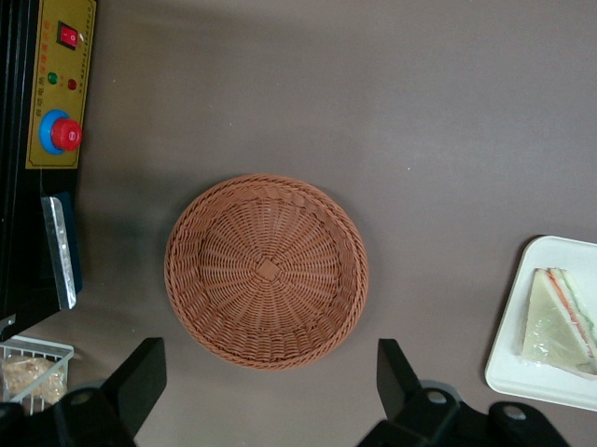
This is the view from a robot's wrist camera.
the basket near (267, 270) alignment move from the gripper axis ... left by 4 cm / down by 8 cm
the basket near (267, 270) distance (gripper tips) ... 40 cm
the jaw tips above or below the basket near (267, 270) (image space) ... below
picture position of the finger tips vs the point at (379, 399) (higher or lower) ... higher
